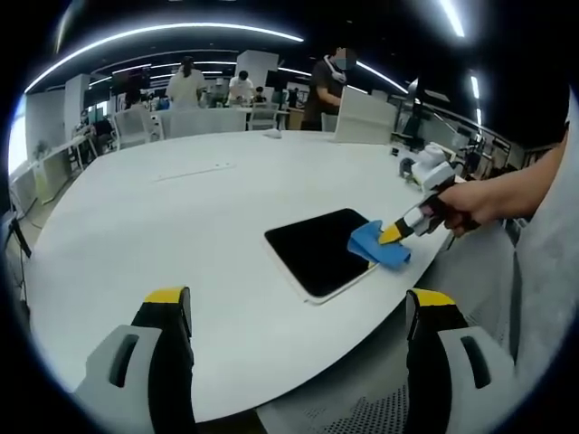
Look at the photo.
Out of pixel <311, 125> and pixel <209, 289>, closest to the camera is pixel <209, 289>.
Out of pixel <170, 330> and pixel <361, 287>, closest to the camera is pixel <170, 330>.
Out of pixel <398, 163> and pixel <394, 92>, closest to the camera is pixel <398, 163>.
Between pixel <341, 184> and pixel <398, 163>, the distance is 695 mm.
Pixel <341, 184> sits 639 mm from the camera.
